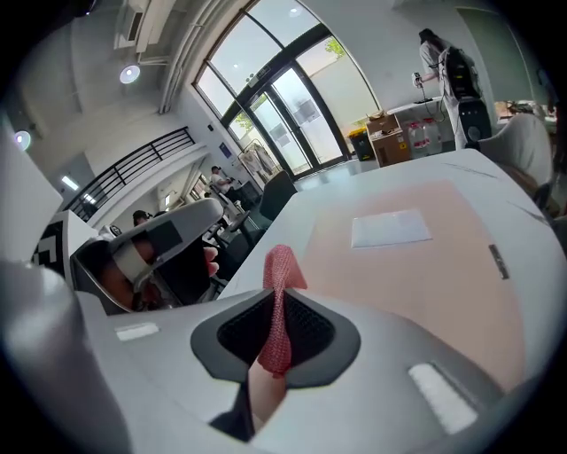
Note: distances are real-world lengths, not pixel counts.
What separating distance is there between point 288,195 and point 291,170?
8.323ft

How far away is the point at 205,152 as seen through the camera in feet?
12.015

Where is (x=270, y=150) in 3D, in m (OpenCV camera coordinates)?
(-0.258, -1.862, 3.157)

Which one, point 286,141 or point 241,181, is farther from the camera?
point 241,181

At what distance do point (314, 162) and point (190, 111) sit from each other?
155.07 inches

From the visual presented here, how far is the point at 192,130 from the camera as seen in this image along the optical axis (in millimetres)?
3304

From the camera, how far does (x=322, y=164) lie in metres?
2.859

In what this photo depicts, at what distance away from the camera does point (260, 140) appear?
10.144 ft

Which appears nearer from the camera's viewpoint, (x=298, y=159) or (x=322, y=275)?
(x=322, y=275)

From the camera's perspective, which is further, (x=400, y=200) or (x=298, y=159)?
(x=298, y=159)

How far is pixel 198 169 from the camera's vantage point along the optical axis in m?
4.571

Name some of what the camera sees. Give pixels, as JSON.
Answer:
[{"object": "cloth", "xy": [278, 292]}, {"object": "folder", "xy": [433, 275]}]

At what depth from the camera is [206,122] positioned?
2.949 metres

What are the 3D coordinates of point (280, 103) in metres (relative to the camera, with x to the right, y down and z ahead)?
(-0.010, -2.544, 2.281)

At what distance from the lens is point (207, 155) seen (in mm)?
3834

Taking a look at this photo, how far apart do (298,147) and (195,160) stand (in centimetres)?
308.3

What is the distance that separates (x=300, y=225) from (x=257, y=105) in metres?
3.511

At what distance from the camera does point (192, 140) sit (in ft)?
11.523
